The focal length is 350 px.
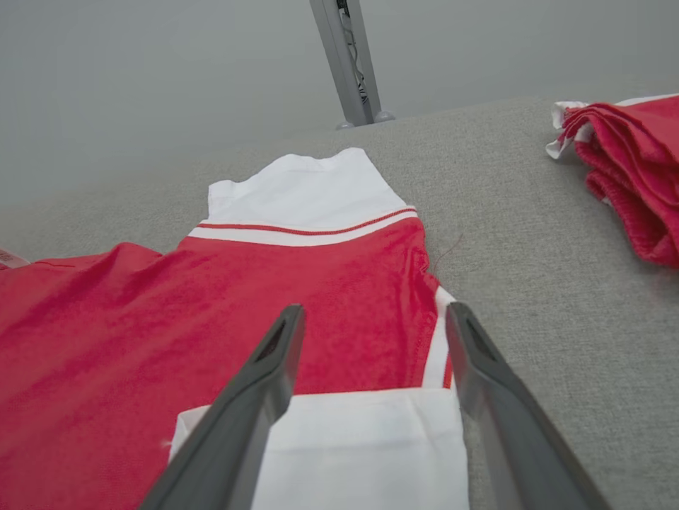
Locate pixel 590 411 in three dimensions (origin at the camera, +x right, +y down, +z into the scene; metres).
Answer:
(0.097, 0.061, 0.126)

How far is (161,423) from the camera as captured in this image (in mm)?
175

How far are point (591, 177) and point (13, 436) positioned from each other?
13.66 inches

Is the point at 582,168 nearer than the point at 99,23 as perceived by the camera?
Yes

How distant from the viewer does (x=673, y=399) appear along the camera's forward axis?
118 mm

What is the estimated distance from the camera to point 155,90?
61.6cm

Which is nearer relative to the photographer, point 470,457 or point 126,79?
point 470,457

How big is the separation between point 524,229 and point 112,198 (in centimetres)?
40.8

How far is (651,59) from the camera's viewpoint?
0.453m

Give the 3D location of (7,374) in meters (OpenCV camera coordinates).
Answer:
(-0.206, 0.074, 0.226)

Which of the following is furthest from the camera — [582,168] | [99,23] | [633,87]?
[99,23]

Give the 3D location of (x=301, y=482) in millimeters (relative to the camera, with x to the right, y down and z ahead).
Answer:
(-15, 91, 140)

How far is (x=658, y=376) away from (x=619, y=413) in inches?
0.90

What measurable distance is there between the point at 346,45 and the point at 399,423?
54.9 centimetres

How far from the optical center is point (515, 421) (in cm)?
6.6

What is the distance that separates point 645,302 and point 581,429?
0.067 meters

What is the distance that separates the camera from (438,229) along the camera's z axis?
208 millimetres

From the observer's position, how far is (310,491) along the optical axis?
13.8 centimetres

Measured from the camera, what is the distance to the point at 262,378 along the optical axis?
0.258 feet

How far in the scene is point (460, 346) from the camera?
0.289ft

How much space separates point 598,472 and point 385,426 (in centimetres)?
7.7

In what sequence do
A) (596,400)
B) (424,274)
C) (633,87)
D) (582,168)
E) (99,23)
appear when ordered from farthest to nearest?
(99,23) → (633,87) → (582,168) → (424,274) → (596,400)

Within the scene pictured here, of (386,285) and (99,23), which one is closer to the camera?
(386,285)
